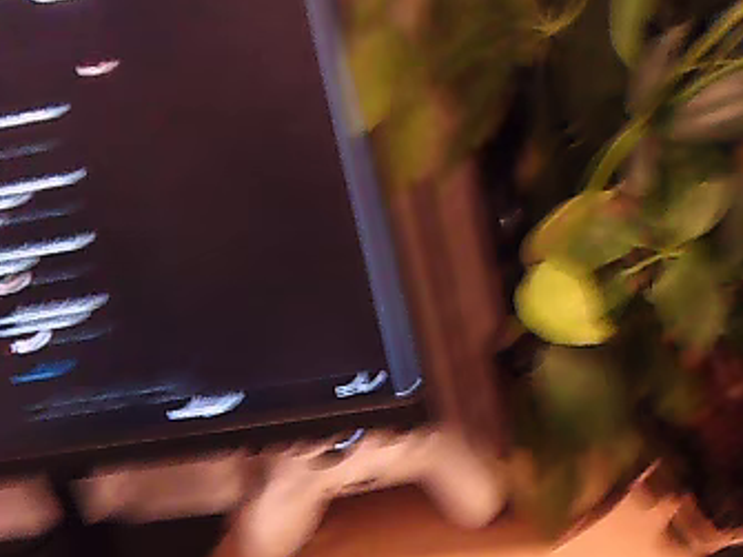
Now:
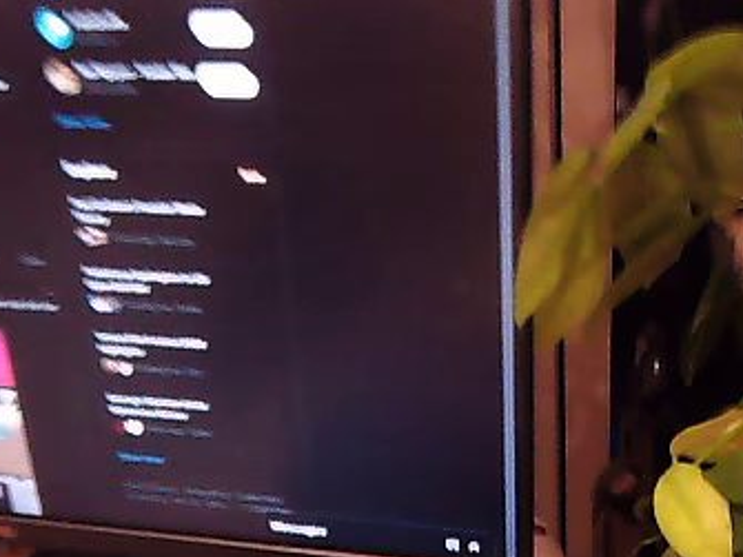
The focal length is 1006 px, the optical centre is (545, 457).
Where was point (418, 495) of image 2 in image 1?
[306, 347]
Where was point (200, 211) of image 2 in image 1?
[57, 112]
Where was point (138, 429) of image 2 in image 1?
[29, 347]
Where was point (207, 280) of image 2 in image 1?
[76, 177]
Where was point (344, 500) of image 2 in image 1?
[234, 372]
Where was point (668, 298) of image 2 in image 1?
[504, 152]
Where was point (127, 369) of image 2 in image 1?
[5, 288]
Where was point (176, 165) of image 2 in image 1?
[22, 75]
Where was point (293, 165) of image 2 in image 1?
[126, 49]
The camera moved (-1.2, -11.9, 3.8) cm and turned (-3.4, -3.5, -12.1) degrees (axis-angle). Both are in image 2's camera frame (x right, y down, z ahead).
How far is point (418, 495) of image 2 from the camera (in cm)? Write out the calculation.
Same point in image 1: (306, 347)
Lens distortion: small
Corrected for the turn = (306, 347) rotated by (3.4, 3.5, 12.1) degrees = (402, 247)
Shift in y = 247 − 495 = -248 px
Pixels from centre = 247 − 457 = -210 px
Depth = (focal length × move down − pixels from centre × move ahead) ÷ shift = (1006 × (-11.9) − (-210) × 3.8) ÷ (-248) = (-11971.4 − (-798)) ÷ (-248) = -11173.4 ÷ (-248) = 45.1 cm
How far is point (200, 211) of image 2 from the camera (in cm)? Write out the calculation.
Same point in image 1: (57, 112)
Lens distortion: small
Corrected for the turn = (57, 112) rotated by (3.4, 3.5, 12.1) degrees = (208, -35)
Shift in y = -35 − 211 = -246 px
Pixels from centre = -35 − 457 = -492 px
Depth = (focal length × move down − pixels from centre × move ahead) ÷ shift = (1006 × (-11.9) − (-492) × 3.8) ÷ (-246) = (-11971.4 − (-1869.6)) ÷ (-246) = -10101.8 ÷ (-246) = 41.1 cm
